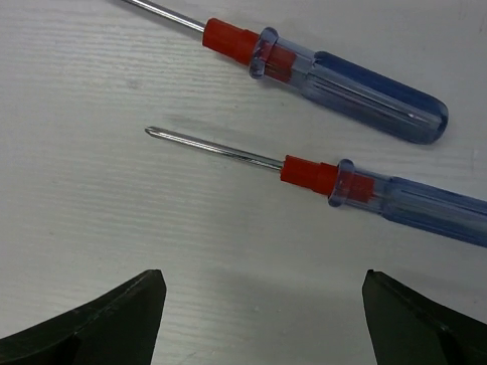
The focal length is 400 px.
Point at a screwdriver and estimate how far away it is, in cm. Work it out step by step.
Pixel: (478, 222)
Opposite edges: (331, 205), (343, 160)
Span in the image = √((343 − 331)² + (205 − 160)²) = 47 px
Real span ≈ 1.9 cm
Distance = focal length × real span / span in the image = 400 × 1.9 / 47 = 16.2 cm
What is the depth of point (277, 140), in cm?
17.5
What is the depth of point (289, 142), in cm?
17.4
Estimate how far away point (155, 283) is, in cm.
14.1
